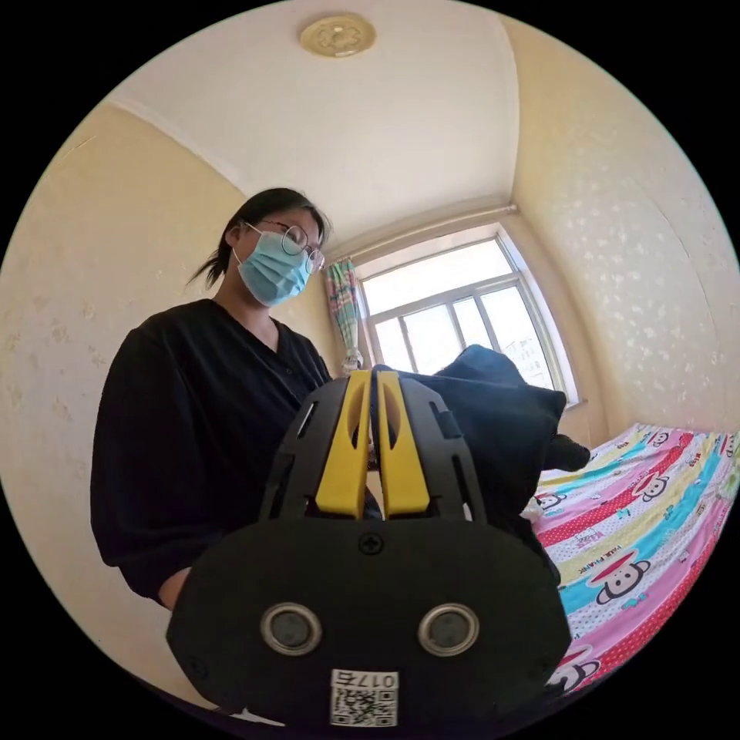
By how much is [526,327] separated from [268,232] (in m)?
2.108

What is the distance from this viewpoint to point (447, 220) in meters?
1.694

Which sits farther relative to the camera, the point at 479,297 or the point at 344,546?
the point at 479,297

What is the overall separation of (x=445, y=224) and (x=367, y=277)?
1014mm

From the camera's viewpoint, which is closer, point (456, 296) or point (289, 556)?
point (289, 556)

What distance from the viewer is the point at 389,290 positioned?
2.158m

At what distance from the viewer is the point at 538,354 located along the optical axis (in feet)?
5.145

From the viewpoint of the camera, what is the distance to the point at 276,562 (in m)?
0.038

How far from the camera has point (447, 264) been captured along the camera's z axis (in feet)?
6.487

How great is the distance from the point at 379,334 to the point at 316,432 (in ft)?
6.836

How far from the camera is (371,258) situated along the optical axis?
1984 mm

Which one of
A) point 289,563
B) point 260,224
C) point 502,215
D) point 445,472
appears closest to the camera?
point 289,563

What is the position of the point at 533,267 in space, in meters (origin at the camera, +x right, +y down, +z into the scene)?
(1.465, -0.980, 1.446)

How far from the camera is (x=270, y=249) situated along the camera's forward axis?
278 millimetres

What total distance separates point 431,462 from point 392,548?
0.109 feet

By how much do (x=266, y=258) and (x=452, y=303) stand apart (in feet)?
6.338

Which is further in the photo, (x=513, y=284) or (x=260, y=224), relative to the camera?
(x=513, y=284)

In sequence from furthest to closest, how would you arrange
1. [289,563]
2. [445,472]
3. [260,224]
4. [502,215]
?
[502,215] → [260,224] → [445,472] → [289,563]

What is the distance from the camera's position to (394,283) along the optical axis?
7.061ft

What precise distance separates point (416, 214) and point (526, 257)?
1137 mm

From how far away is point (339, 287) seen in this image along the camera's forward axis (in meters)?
1.950

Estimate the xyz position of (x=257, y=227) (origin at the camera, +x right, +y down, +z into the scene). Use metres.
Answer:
(-0.181, -0.242, 0.271)

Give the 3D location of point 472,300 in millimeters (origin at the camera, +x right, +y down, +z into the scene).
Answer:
(986, -728, 1837)
